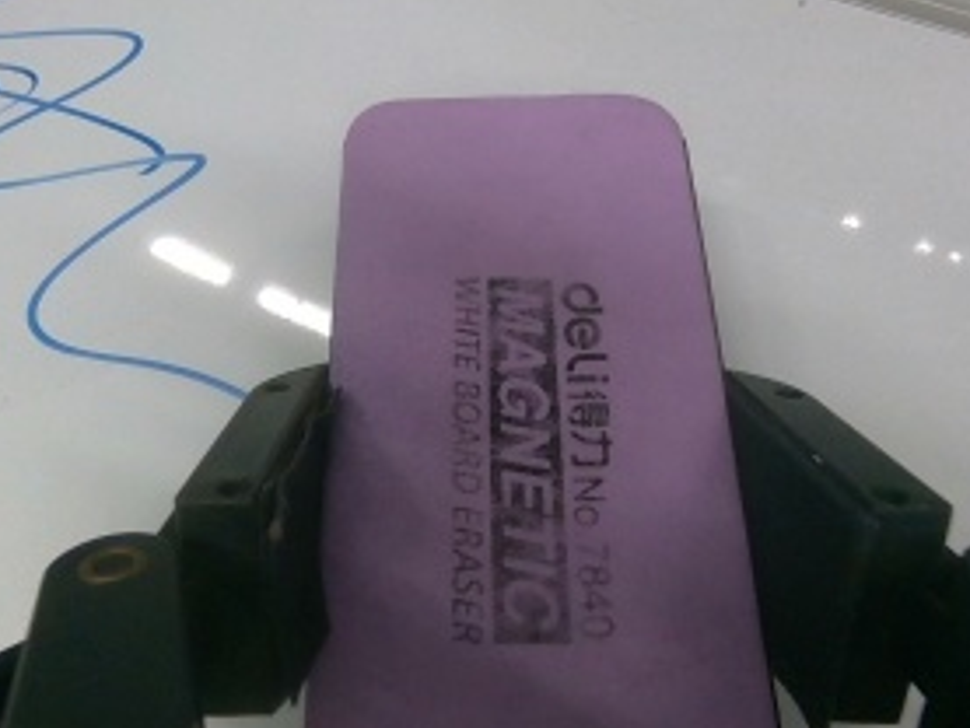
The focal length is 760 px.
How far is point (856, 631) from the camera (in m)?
0.069
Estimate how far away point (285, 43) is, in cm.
15.8
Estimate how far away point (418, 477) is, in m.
0.088
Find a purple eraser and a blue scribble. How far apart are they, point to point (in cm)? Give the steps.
Purple eraser: at (544, 673), depth ≈ 7.8 cm
Blue scribble: at (1, 103), depth ≈ 15.4 cm
Offset across the image ≈ 13.3 cm
Depth offset = 15.4 − 7.8 = 7.6 cm
Distance = √(offset across the image² + depth offset²) = √(13.3² + 7.6²) = 15.3 cm
